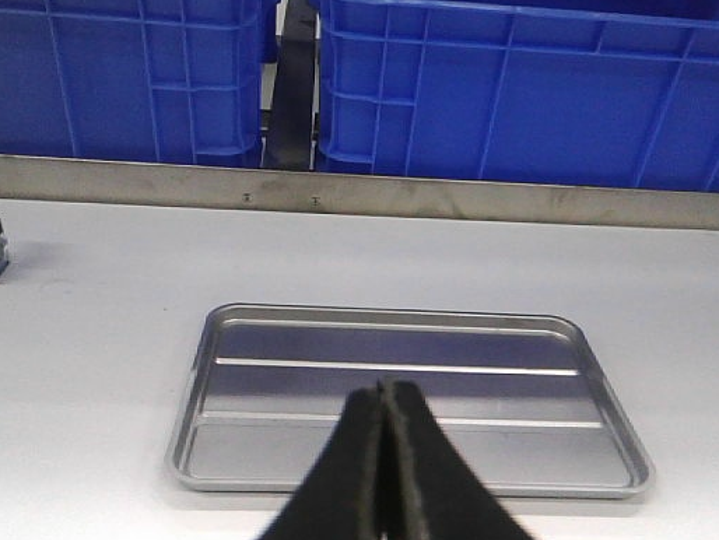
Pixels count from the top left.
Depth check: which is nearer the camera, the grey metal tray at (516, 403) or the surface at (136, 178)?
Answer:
The grey metal tray at (516, 403).
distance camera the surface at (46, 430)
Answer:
354 millimetres.
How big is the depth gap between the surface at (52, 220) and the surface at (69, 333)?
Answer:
119 millimetres.
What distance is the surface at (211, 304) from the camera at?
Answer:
458 millimetres.
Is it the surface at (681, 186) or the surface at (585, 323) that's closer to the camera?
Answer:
The surface at (585, 323).
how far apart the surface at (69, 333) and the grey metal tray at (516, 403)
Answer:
267 millimetres.
